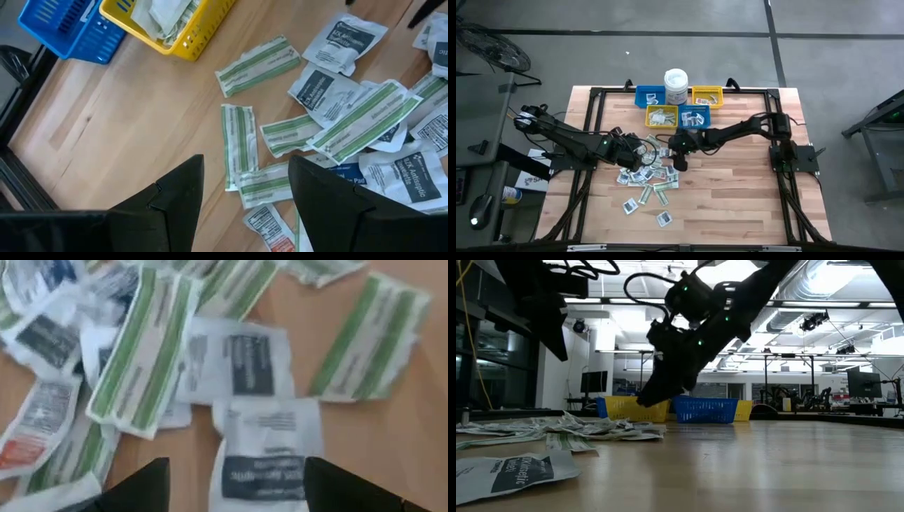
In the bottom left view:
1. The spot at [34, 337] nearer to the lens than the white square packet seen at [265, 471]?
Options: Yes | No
No
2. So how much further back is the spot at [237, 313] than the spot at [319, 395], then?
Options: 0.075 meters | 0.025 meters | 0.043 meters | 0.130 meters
0.025 meters
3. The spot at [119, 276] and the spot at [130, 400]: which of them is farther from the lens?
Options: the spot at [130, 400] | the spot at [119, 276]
the spot at [119, 276]
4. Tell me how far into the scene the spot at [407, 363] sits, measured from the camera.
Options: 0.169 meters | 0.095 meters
0.169 meters
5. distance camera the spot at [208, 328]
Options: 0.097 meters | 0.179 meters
0.179 meters
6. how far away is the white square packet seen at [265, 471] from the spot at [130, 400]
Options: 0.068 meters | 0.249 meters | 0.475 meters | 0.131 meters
0.068 meters
